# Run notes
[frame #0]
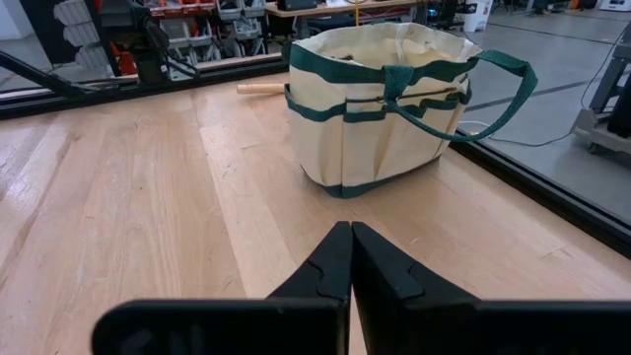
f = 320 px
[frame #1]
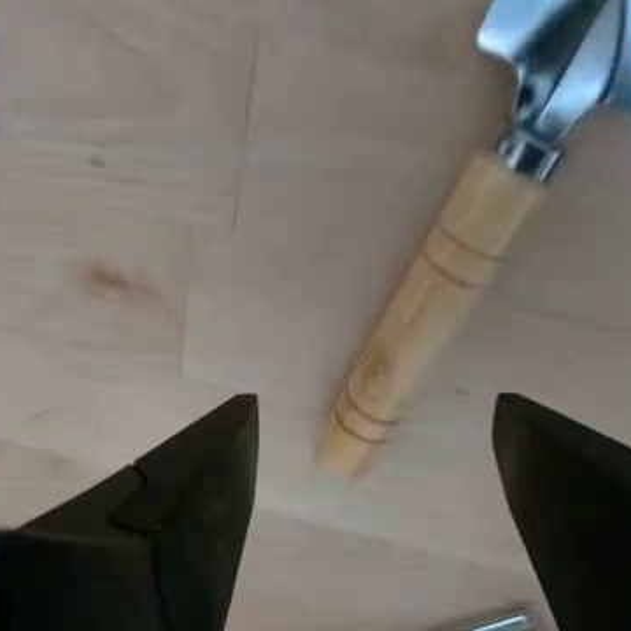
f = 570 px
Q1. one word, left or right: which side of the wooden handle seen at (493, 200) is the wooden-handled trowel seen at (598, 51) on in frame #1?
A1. Right

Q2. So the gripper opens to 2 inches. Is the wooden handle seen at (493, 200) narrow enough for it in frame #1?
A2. Yep

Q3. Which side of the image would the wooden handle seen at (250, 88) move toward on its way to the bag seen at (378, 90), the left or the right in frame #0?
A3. Right

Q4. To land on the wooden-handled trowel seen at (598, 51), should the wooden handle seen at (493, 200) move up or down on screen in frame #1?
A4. Up

